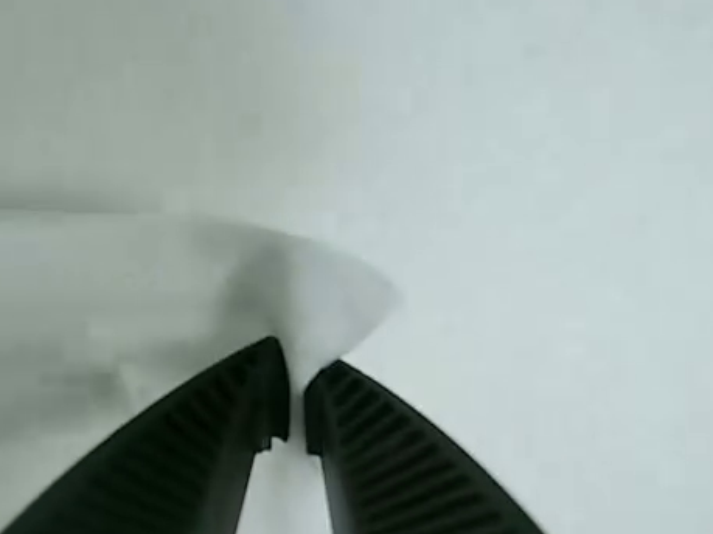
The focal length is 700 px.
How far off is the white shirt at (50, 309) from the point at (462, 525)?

10.4 cm

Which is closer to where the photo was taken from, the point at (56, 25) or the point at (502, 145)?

The point at (56, 25)

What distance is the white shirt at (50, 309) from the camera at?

15.1 cm

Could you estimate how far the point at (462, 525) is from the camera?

8.9 cm

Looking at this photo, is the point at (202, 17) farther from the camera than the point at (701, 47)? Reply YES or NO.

NO

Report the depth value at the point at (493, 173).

17.3 cm

